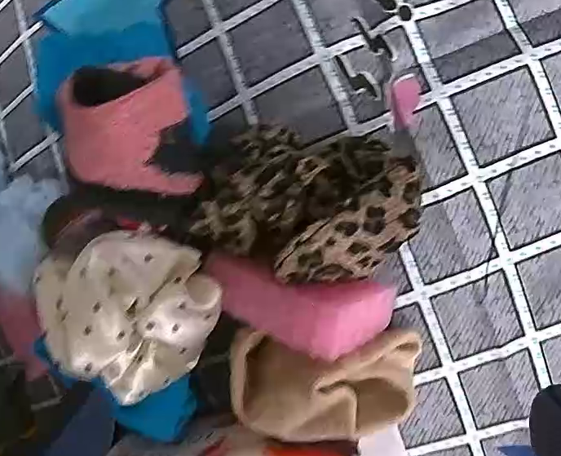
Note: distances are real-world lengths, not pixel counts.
How long would a straight line from the spot at pixel x=239, y=44 to the spot at pixel x=407, y=81 be? A rough figure will do. Say it as you would aloud.
=> Eight centimetres
Tell me which of the spot at pixel x=240, y=349 and the spot at pixel x=239, y=44 sits nearer to the lens.
=> The spot at pixel x=240, y=349
What is the distance between the camera and the spot at pixel x=481, y=222? A rough figure will do. Say it as you would aloud.
=> Twenty centimetres
The spot at pixel x=414, y=267 — depth? A rough figure will do. Say it as you would aloud.
=> Twenty-two centimetres
Range to the spot at pixel x=328, y=93? A rough figure will do. Say it as you would aloud.
=> Twenty-two centimetres
